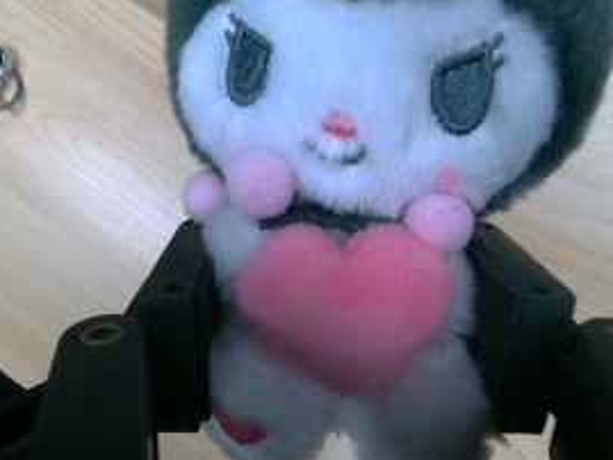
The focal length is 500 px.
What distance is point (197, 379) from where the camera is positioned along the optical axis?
7.7cm

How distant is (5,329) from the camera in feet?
0.903

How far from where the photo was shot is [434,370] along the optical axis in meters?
0.078

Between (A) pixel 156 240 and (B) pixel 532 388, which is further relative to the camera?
(A) pixel 156 240

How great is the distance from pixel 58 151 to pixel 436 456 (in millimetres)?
256

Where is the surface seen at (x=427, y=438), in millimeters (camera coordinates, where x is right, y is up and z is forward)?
(18, -31, 75)

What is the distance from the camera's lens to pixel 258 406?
0.260 ft

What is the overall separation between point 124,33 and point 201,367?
0.230 metres

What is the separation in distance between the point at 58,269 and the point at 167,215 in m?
0.071

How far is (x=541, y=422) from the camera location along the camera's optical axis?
7.9 cm

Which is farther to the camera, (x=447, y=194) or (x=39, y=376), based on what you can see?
(x=39, y=376)

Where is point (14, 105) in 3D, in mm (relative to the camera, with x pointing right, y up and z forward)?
(-159, 68, 265)

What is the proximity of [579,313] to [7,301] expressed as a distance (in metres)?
0.302

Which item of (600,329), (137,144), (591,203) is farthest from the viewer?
(137,144)

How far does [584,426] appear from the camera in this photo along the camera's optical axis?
0.064m

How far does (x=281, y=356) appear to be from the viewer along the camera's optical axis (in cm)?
7.7

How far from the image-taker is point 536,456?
24.8 cm
